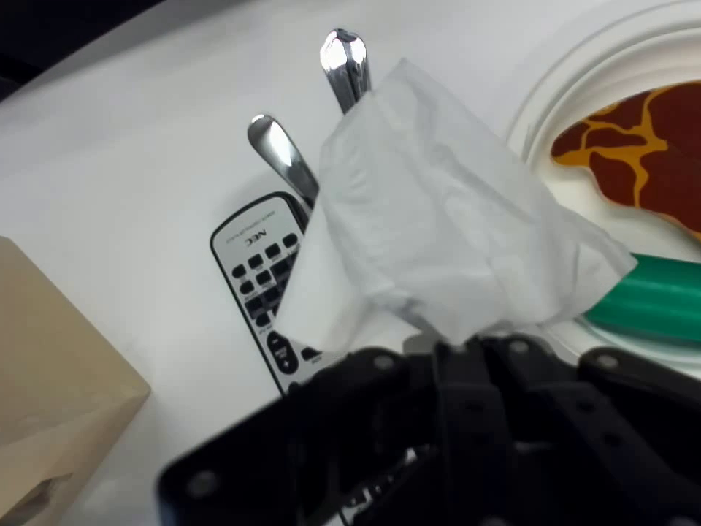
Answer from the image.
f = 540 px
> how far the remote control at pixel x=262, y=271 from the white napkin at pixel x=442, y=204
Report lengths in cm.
Approximately 13.1 cm.
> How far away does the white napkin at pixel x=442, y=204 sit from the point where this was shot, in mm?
Approximately 141 mm.
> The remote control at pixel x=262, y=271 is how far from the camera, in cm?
Approximately 25.2 cm.
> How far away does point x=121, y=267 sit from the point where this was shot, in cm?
Approximately 30.6 cm.
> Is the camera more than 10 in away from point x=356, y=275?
No.
